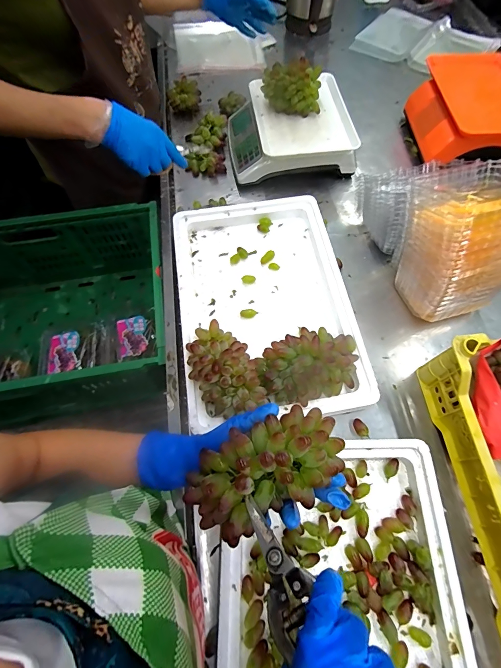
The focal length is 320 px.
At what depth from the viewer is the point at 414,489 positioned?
458 millimetres

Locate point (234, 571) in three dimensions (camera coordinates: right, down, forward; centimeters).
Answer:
(-1.8, 30.0, 41.5)

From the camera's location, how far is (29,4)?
1.442ft

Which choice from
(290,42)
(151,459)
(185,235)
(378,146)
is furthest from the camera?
(290,42)

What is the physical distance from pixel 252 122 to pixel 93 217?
1.367ft

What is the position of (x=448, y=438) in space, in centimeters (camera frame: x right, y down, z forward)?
(31.3, 16.2, 48.8)

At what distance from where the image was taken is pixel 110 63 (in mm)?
557

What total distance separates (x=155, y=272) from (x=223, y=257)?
137 millimetres

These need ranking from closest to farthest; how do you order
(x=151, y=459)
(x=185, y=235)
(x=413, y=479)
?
(x=151, y=459) → (x=413, y=479) → (x=185, y=235)

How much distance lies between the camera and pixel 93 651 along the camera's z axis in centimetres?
17.9

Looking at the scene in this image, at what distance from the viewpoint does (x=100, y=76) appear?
0.564 meters

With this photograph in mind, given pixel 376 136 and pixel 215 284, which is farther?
pixel 376 136

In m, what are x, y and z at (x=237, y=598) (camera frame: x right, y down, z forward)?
(-0.014, 0.325, 0.403)

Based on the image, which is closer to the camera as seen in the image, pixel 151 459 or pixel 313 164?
pixel 151 459

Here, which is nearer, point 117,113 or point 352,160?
point 117,113

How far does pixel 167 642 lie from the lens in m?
0.201

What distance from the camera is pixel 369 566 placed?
0.425m

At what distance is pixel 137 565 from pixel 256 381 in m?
0.266

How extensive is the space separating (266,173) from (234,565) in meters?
0.718

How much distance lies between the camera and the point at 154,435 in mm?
360

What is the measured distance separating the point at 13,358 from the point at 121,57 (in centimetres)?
63.0

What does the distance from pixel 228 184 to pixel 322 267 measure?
1.015ft

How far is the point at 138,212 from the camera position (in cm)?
72.7
